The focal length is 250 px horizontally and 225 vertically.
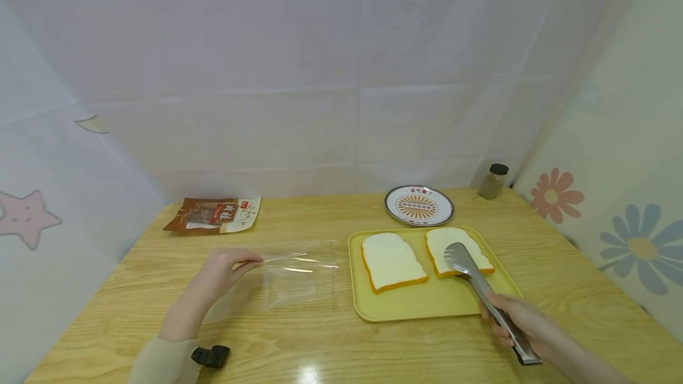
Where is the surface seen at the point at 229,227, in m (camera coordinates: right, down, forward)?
(-0.283, 0.095, 0.598)

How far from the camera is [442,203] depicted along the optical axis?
674mm

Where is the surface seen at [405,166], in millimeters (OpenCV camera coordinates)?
(152, -75, 684)

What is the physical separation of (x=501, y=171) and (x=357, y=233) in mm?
423

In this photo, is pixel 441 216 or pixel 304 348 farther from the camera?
pixel 441 216

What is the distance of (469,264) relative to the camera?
46.9 centimetres

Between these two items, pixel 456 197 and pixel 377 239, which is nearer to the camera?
pixel 377 239

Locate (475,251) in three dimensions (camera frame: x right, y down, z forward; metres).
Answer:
(0.257, 0.134, 0.516)

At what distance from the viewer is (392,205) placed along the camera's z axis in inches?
26.44

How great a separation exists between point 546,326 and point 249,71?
2.042 feet

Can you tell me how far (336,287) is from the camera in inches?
18.84

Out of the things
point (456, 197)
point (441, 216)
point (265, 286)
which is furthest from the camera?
point (456, 197)

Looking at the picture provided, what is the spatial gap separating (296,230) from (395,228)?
9.31 inches

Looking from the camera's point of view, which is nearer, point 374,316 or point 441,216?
point 374,316

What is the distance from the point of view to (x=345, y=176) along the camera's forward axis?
0.678m

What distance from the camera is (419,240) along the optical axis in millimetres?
554

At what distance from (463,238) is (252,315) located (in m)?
0.446

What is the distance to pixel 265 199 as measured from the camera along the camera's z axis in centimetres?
69.7

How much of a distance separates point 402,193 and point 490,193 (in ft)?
0.801

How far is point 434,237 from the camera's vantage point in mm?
560

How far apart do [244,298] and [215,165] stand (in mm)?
338

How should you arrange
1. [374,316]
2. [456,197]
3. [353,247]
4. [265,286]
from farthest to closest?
[456,197] → [353,247] → [265,286] → [374,316]

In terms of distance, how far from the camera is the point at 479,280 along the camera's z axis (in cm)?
43.8
